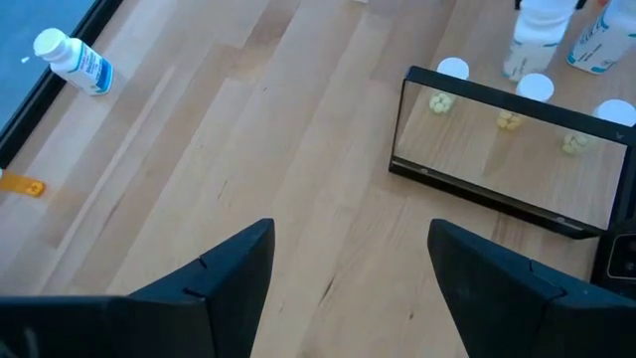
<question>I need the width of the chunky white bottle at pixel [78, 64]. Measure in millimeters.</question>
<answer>About 54 millimeters.</answer>
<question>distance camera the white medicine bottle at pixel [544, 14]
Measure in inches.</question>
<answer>About 11.1 inches.</answer>
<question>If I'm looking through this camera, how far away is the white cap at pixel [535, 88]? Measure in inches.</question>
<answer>About 10.9 inches.</answer>
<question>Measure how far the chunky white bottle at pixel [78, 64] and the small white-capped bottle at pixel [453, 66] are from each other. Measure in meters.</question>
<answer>About 0.461 meters.</answer>
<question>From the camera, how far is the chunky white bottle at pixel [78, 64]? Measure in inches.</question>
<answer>About 16.5 inches.</answer>
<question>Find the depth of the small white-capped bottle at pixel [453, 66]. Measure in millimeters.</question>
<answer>About 292 millimeters.</answer>
